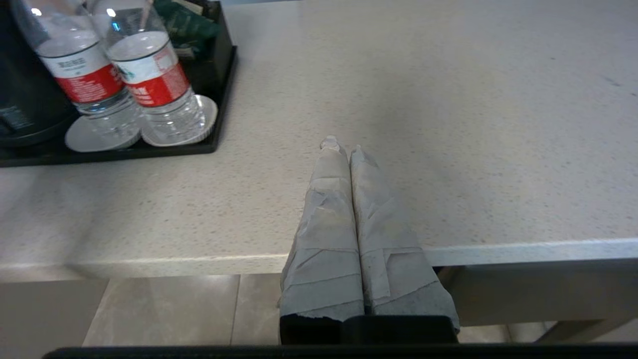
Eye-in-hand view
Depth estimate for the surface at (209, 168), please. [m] 0.342 m
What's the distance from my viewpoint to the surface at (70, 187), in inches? 13.0 in
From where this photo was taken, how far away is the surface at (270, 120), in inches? 15.2 in
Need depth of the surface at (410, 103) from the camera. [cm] 39.7 cm
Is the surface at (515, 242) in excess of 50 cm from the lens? no
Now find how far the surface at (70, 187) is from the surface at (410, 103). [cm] 38.9 cm
